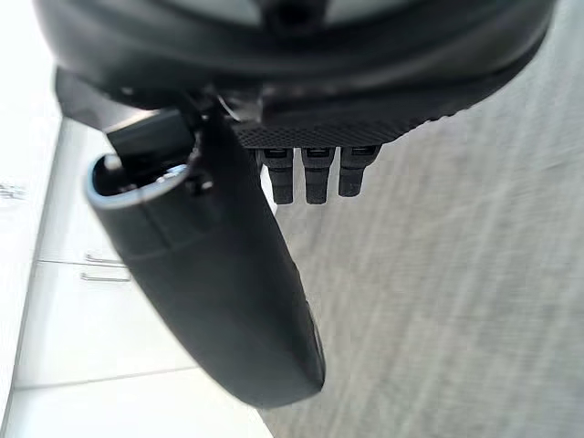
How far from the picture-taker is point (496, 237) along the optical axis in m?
0.593

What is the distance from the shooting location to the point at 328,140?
0.090 m

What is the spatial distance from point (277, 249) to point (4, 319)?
1.038 m

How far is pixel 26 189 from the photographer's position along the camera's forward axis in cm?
69.5

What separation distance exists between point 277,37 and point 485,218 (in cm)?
71.5

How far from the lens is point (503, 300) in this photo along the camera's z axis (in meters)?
0.563

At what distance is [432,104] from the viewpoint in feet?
0.182

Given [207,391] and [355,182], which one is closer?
[355,182]

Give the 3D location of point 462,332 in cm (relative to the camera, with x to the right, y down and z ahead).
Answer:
(36.8, 24.3, 60.5)

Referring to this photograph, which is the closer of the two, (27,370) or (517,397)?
(517,397)

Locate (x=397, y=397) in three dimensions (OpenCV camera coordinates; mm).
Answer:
(253, 435, 681)

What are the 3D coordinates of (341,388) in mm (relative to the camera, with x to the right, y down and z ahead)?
(134, 483, 800)

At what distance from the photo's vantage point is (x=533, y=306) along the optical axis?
528mm

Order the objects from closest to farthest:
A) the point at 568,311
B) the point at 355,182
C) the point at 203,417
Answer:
the point at 355,182 < the point at 568,311 < the point at 203,417

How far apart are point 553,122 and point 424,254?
378mm

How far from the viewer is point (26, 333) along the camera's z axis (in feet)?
2.512

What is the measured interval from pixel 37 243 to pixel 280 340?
96.7cm

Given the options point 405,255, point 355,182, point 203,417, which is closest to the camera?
point 355,182

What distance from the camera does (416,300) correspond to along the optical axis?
0.691m

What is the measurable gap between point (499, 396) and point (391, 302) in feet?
0.924

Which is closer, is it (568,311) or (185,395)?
(568,311)

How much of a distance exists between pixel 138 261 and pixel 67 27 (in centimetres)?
4.1

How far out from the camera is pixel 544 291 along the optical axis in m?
0.520
